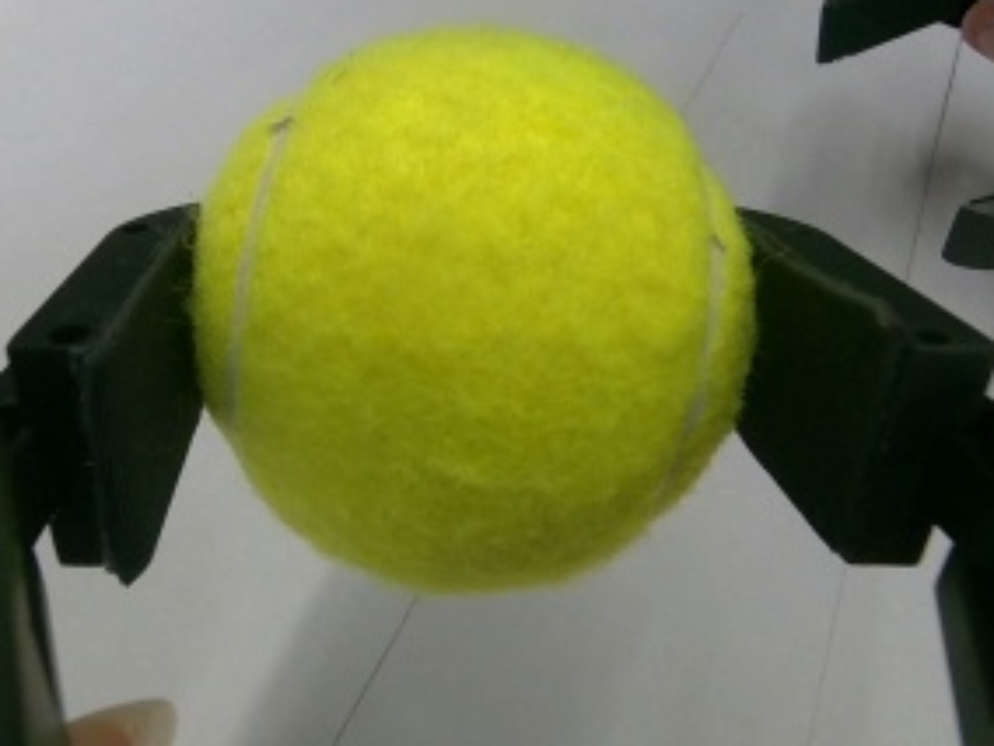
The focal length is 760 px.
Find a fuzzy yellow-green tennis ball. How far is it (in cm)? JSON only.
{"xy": [474, 316], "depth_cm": 5.8}
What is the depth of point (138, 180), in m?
0.237
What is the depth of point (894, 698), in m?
0.178
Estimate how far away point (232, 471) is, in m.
0.188
